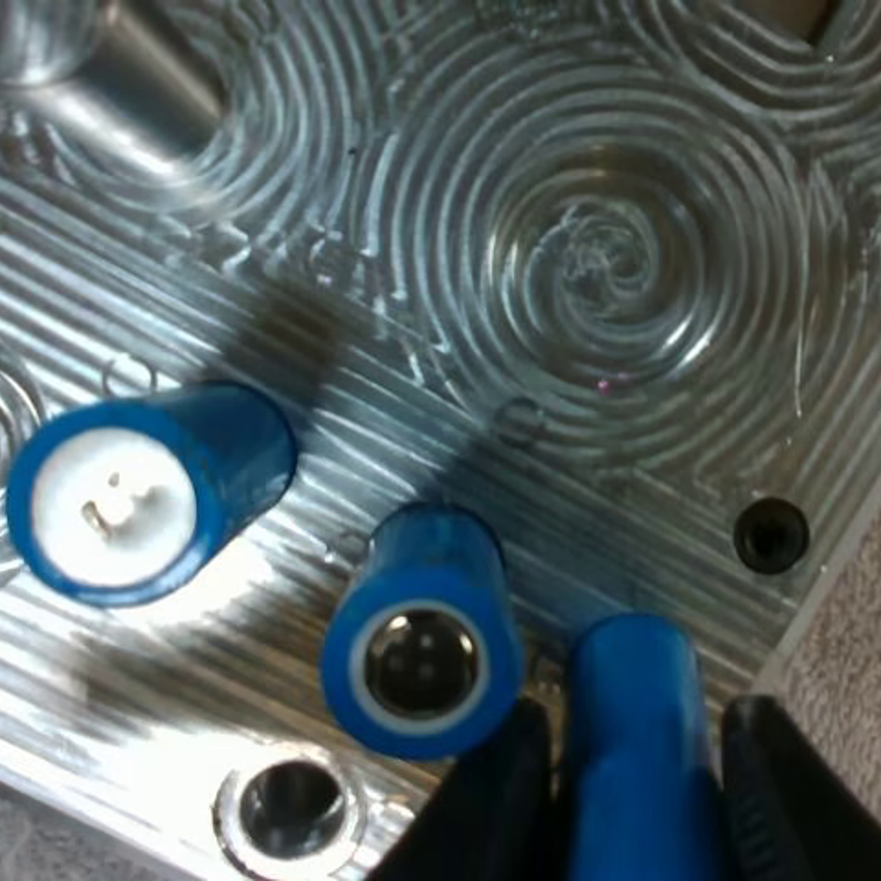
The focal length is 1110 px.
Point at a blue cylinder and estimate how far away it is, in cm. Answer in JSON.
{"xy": [133, 487], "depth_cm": 9.7}
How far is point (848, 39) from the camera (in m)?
0.148
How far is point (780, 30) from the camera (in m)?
0.147
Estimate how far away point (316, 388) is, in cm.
14.2
